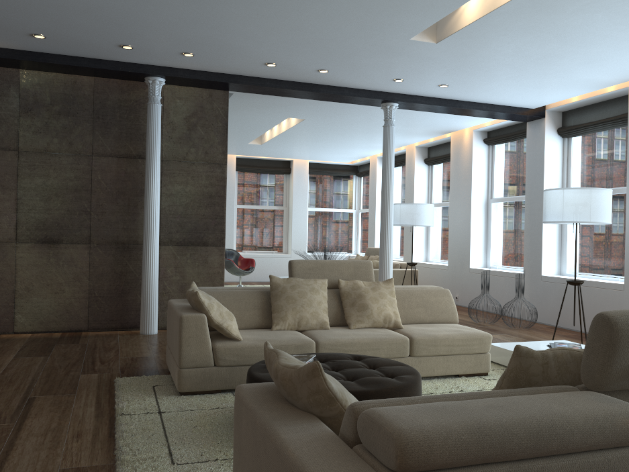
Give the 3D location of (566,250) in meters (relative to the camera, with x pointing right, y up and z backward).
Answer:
(3.54, -0.21, -8.29)

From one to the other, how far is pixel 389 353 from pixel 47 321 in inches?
161

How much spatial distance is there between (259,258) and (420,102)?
7.59 meters

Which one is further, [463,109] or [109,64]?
[463,109]

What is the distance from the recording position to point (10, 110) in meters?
6.55

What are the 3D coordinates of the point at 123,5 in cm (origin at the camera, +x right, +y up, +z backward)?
(-156, 188, -487)

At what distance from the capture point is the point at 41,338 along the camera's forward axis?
6.39 metres

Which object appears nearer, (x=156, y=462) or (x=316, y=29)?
(x=156, y=462)

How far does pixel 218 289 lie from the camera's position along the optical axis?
4986 millimetres

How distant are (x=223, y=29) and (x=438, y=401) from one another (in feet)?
14.7

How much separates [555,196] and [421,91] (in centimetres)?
217

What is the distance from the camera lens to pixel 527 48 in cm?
564

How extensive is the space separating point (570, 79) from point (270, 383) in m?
5.86

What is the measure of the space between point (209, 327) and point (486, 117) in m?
5.47

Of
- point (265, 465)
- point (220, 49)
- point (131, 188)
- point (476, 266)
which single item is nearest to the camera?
point (265, 465)

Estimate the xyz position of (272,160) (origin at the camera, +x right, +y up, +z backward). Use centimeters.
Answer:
(-104, 187, -1473)

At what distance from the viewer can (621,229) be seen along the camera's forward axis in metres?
7.40

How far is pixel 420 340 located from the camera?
15.5ft

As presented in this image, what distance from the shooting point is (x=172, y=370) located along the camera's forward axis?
4.50m

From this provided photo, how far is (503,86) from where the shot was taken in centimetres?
707

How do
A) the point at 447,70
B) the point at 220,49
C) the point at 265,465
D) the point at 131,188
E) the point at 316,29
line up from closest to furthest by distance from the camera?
1. the point at 265,465
2. the point at 316,29
3. the point at 220,49
4. the point at 447,70
5. the point at 131,188

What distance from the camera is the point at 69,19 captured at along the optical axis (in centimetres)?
524
